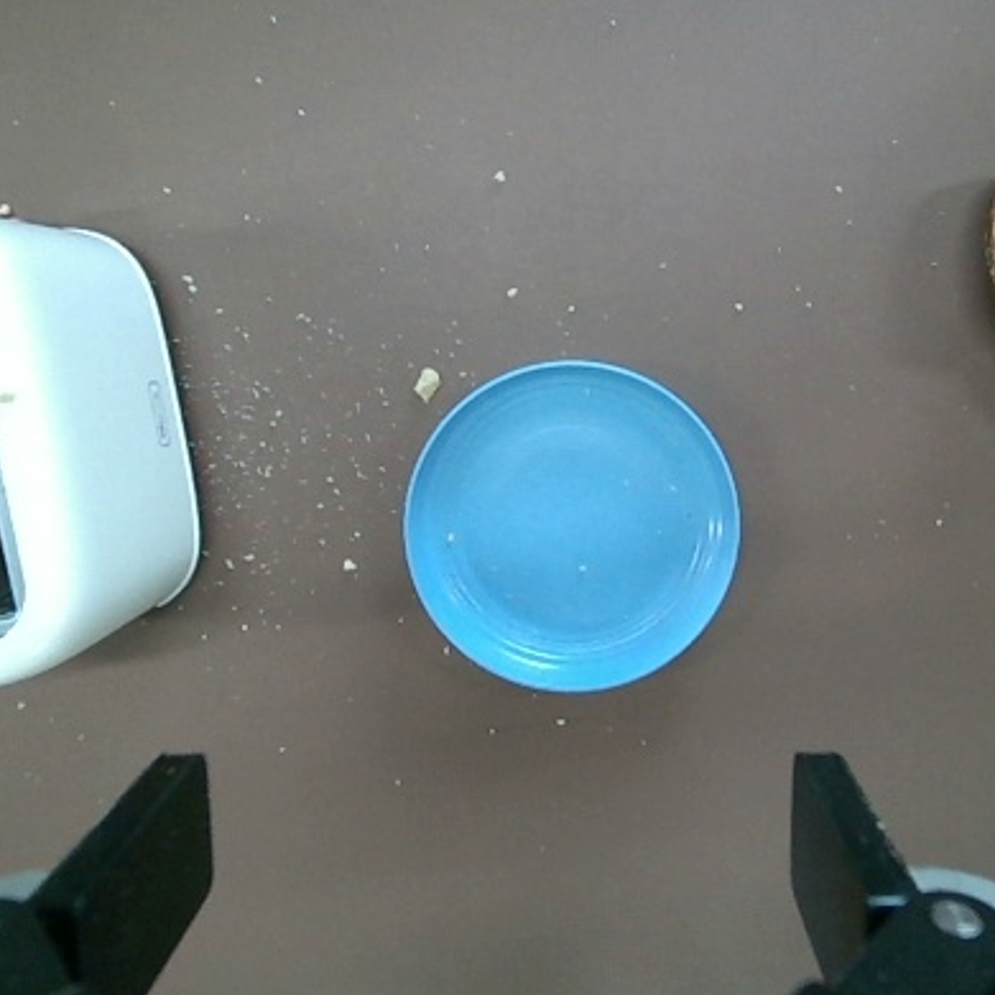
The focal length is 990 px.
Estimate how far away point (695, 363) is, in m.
0.599
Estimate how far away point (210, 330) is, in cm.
59.6
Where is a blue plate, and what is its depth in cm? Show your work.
Position in the image: (572, 503)
Endpoints: (406, 526), (738, 526)
Apparent size = 738 - 406 = 332 px
True size ≈ 19.6 cm
Distance from the camera = focal length · true size / apparent size = 990 · 19.6 / 332 = 58.4 cm
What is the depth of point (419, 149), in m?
0.589
